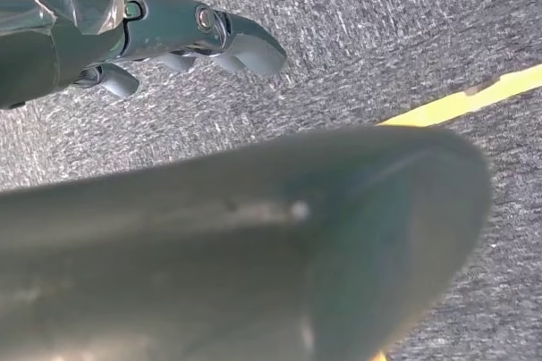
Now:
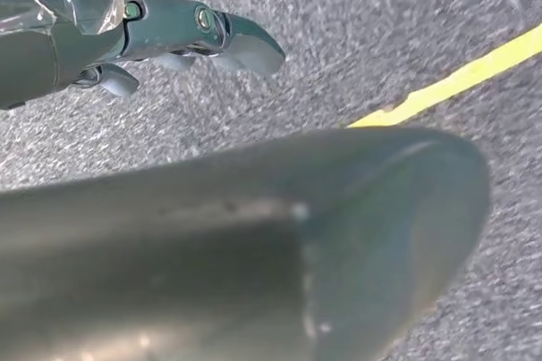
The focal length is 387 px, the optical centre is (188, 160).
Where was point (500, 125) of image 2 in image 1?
out of view
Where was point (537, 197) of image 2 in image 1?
out of view
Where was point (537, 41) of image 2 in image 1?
out of view
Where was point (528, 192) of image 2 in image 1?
out of view
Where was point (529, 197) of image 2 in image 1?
out of view
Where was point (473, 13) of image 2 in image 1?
out of view
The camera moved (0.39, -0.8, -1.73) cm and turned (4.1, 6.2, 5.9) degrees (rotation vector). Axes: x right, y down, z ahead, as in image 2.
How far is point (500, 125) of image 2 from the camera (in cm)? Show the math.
In image 1: out of view, so can't triangulate
Depth: about 17.1 cm
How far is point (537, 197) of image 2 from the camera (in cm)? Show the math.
In image 1: out of view, so can't triangulate
Depth: about 16.8 cm
